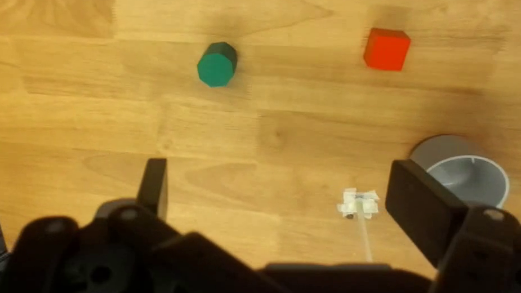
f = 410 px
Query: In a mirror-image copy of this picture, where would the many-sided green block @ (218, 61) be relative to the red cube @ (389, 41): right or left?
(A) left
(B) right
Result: (B) right
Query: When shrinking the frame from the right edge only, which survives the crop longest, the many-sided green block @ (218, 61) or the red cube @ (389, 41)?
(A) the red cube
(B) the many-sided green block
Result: (B) the many-sided green block
